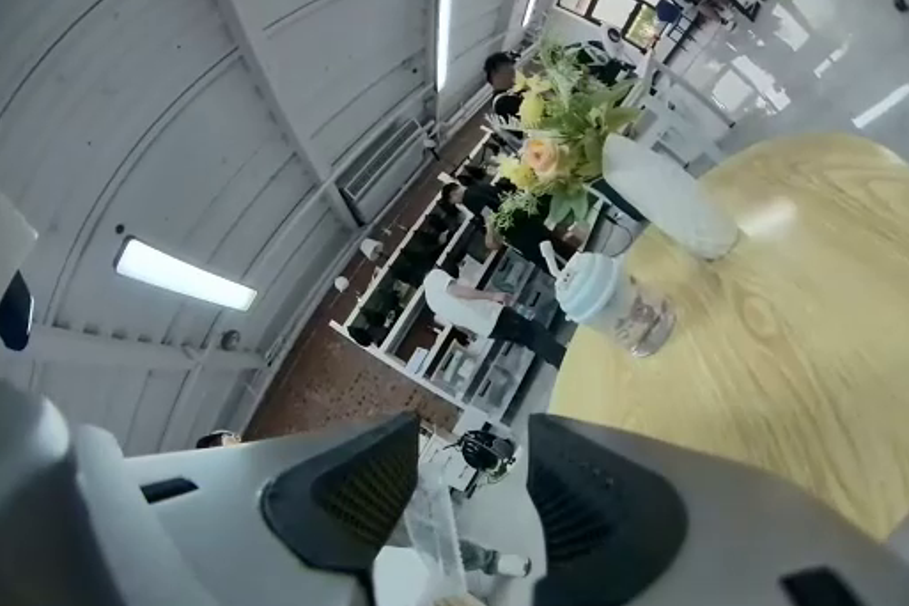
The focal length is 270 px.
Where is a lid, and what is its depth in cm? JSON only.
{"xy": [583, 287], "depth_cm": 30.2}
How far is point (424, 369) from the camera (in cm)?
251.8
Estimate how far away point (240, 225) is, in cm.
179.7
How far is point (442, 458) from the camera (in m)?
2.325
